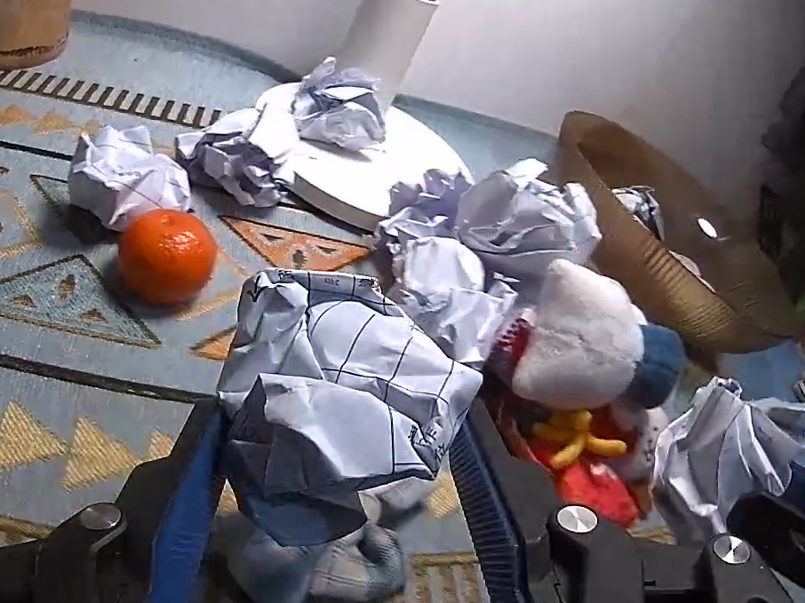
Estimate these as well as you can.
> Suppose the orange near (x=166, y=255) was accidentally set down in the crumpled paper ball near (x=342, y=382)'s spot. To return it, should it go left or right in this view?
left
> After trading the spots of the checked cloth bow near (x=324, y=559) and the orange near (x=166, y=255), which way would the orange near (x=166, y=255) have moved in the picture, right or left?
right
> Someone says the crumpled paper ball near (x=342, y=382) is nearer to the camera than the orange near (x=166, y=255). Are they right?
yes
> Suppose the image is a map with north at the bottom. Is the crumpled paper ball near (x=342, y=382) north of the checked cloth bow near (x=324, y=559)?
no
